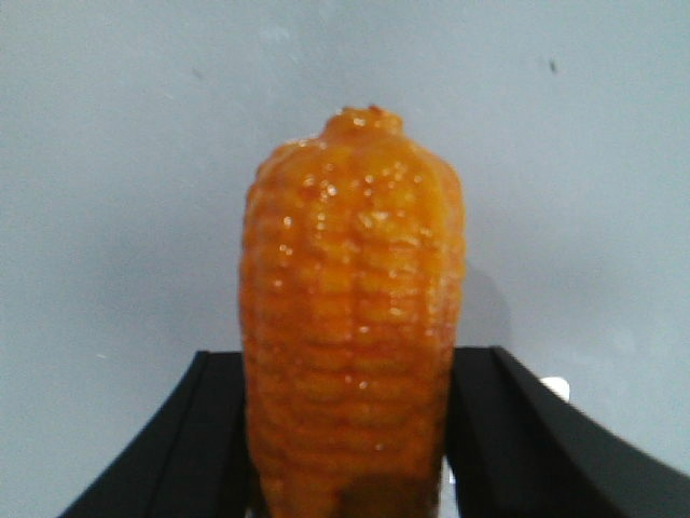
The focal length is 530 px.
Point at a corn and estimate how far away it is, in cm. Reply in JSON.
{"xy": [353, 261], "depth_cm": 8.2}
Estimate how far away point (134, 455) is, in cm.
8.1
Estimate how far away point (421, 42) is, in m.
0.145
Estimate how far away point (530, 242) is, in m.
0.147
